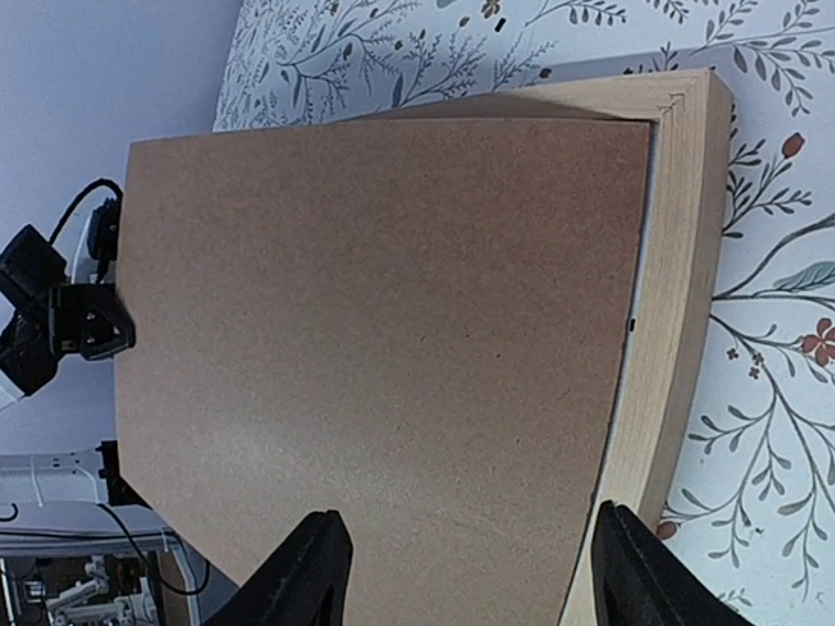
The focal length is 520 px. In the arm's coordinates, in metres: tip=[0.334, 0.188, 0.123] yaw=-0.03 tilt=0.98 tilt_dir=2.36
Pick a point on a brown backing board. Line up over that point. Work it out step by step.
Brown backing board: pixel (381, 306)
Where the gripper would land: (700, 441)
Gap right in the picture ≈ -0.109 m
Gap up in the picture ≈ 0.057 m
Picture right, in the arm's axes = (cos(yaw), sin(yaw)) = (cos(-0.03), sin(-0.03)) = (1.000, -0.030)
Picture up, in the arm's axes = (-sin(yaw), cos(yaw)) = (0.030, 1.000)
Move = gap right * picture right + gap up * picture up = -0.109 * (1.000, -0.030) + 0.057 * (0.030, 1.000) = (-0.107, 0.060) m
Target = tip + move = (0.334, 0.188) + (-0.107, 0.060) = (0.227, 0.248) m
Distance to move = sqrt((-0.107)^2 + 0.060^2) = 0.123 m
Lined up before moving (within 0.02 m)? 0.123 >= 0.02, so no
